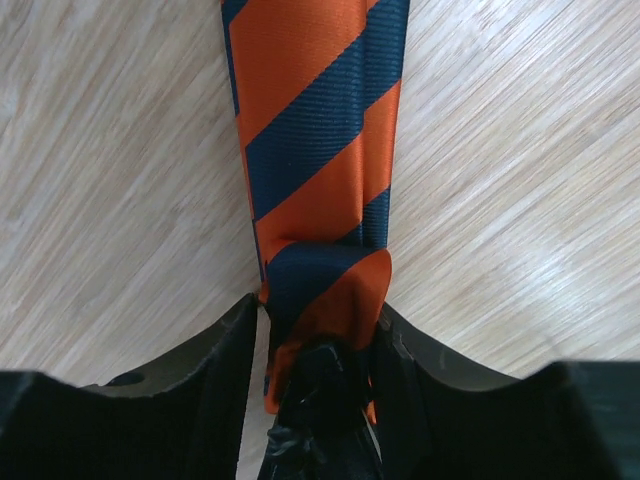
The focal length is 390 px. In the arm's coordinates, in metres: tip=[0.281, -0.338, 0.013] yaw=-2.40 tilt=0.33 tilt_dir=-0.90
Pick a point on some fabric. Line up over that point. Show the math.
Fabric: at (316, 64)
Going straight down, the gripper lands at: (311, 290)
Offset right in the picture ≈ 0.001 m
Offset up in the picture ≈ 0.080 m
Picture right, in the arm's axes = (cos(yaw), sin(yaw)) = (cos(-2.40), sin(-2.40)) = (-0.737, -0.675)
Picture up, in the arm's axes = (-sin(yaw), cos(yaw)) = (0.675, -0.737)
Move = offset right · picture right + offset up · picture up = 0.001 · (-0.737, -0.675) + 0.080 · (0.675, -0.737) = (0.053, -0.060) m
Target = tip + move = (0.281, -0.338) + (0.053, -0.060) = (0.334, -0.398) m
Length of the move = √(0.053² + (-0.060)²) = 0.080 m
Lined up before moving (within 0.02 m)? 0.080 ≥ 0.02, so no
